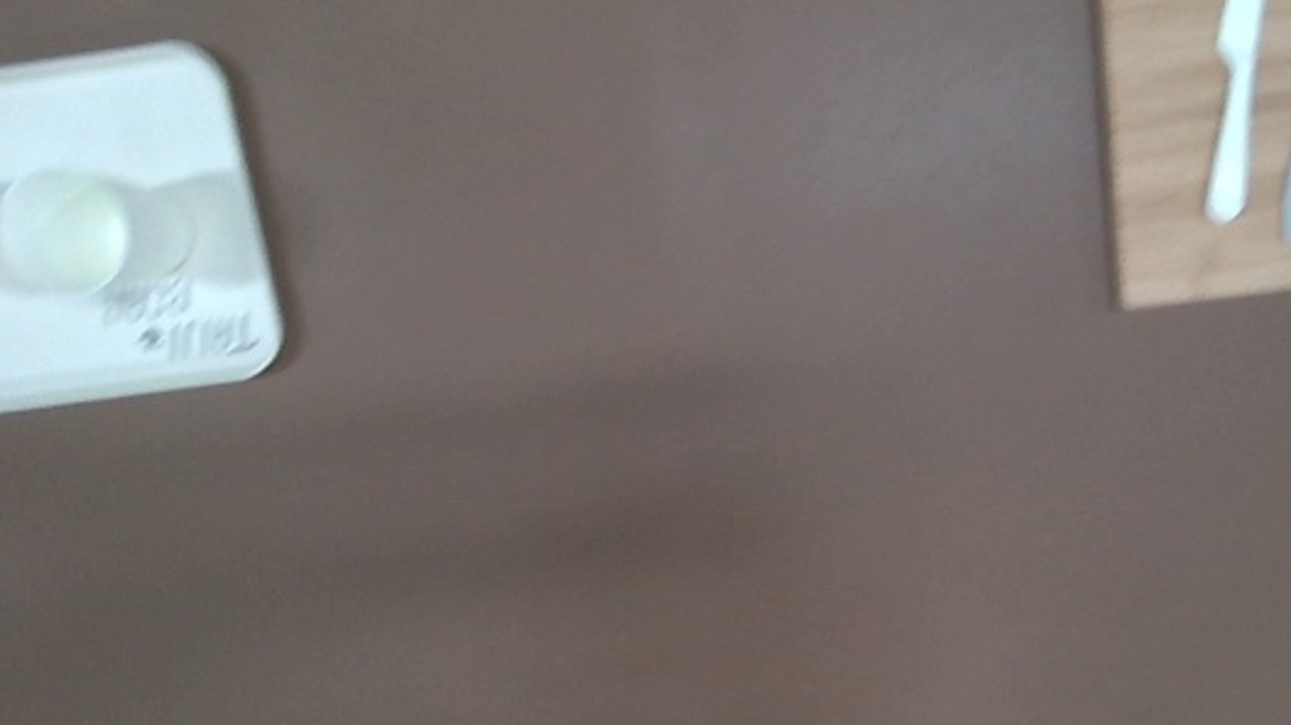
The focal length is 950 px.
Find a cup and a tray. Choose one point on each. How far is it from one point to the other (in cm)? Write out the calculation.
Cup: pixel (67, 229), depth: about 58.0 cm
Tray: pixel (86, 358), depth: about 65.6 cm
Offset in the image plane: about 8.7 cm
Depth offset = 65.6 - 58.0 = 7.6 cm
Straight-line distance = sqrt(offset in the image plane^2 + depth offset^2) = sqrt(8.7^2 + 7.6^2) = 11.6 cm
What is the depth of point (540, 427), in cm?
65.7
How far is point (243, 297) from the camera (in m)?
0.64
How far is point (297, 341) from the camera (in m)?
0.65
